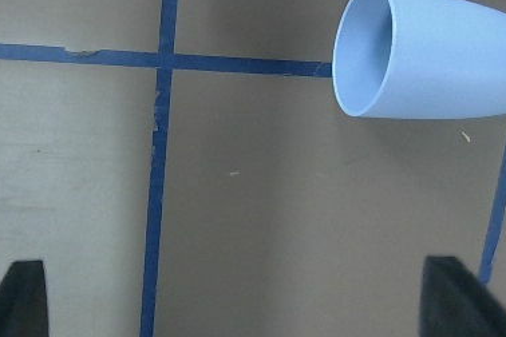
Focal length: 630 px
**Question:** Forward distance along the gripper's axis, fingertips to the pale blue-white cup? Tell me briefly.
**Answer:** Approximately 18.2cm.

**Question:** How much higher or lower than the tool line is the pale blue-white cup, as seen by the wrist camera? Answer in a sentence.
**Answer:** It's 3.8cm up.

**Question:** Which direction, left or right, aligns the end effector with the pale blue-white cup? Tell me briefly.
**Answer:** Right, judging by the image.

